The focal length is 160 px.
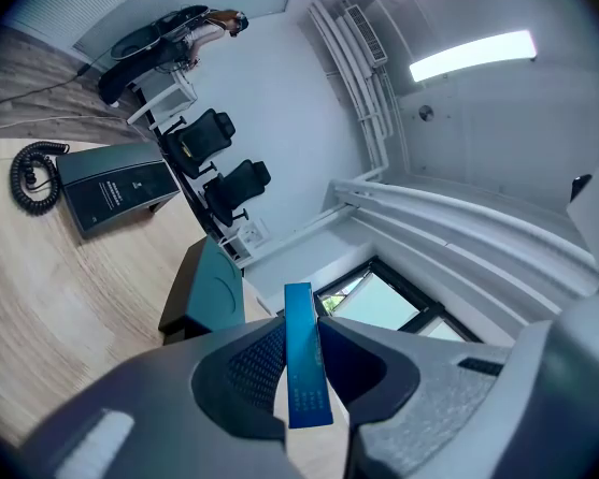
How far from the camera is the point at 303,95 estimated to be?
190.6 centimetres

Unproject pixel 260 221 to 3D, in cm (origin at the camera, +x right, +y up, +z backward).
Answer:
(-58.9, 27.1, -242.9)

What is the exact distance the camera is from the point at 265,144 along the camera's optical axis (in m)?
2.06

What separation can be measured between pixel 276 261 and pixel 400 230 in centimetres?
163.0

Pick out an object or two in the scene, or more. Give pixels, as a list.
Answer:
- ceiling strip light [472, 57]

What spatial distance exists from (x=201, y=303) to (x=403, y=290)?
168.3cm

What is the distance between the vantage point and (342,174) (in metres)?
2.55

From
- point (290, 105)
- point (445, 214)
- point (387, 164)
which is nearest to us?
point (445, 214)

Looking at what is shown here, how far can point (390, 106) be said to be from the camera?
5.865ft

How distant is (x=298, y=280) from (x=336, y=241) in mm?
735

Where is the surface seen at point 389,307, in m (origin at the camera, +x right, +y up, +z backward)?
(0.914, -0.697, -1.445)

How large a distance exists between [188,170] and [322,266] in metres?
1.74

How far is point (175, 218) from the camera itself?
389mm

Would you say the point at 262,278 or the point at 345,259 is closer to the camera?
the point at 345,259

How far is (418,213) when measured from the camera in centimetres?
120.5

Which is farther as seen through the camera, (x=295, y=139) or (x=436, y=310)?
(x=295, y=139)

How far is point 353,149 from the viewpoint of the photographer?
2.43 m

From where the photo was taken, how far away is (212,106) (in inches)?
65.19
